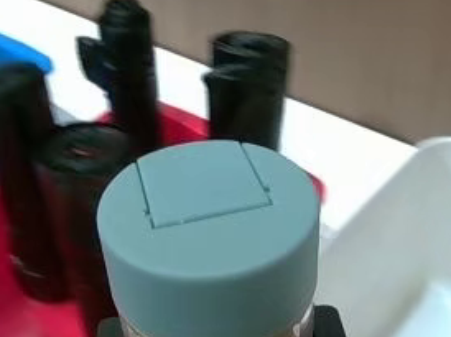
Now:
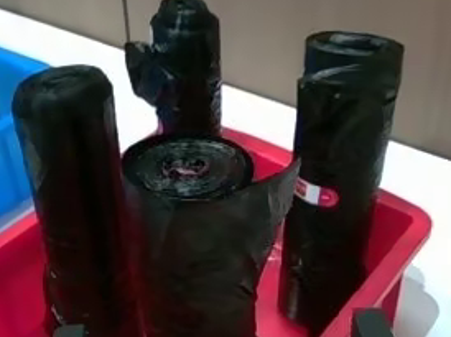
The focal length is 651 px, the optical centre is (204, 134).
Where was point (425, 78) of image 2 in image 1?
[359, 61]
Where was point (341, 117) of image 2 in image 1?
[237, 106]
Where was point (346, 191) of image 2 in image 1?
hidden
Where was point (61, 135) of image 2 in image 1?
[4, 120]
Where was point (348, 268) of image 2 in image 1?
hidden
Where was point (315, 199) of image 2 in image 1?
hidden
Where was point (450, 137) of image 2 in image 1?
[382, 114]
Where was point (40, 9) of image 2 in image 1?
out of view
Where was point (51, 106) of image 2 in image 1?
out of view
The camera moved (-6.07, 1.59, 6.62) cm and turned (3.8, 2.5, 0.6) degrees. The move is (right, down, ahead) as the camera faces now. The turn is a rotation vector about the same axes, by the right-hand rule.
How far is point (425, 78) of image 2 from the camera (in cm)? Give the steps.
Same point in image 1: (359, 61)
Lens distortion: small
Without the rotation = (359, 61) rotated by (-3.8, -2.5, -0.6) degrees = (328, 103)
Parallax in x = 328 - 425 = -97 px
Pixels from centre = 328 - 204 = 124 px
Depth = (focal length * move right - pixels from centre * move ahead) / parallax = (651 * (-6.07) - 124 * 6.62) / (-97) = (-3951.57 - 820.88) / (-97) = -4772.45 / (-97) = 49.2 cm
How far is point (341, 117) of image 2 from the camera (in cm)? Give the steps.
Same point in image 1: (237, 106)
Lens distortion: small
Without the rotation = (237, 106) rotated by (-3.8, -2.5, -0.6) degrees = (208, 149)
Parallax in x = 208 - 341 = -133 px
Pixels from centre = 208 - 204 = 4 px
Depth = (focal length * move right - pixels from centre * move ahead) / parallax = (651 * (-6.07) - 4 * 6.62) / (-133) = (-3951.57 - 26.48) / (-133) = -3978.05 / (-133) = 29.9 cm
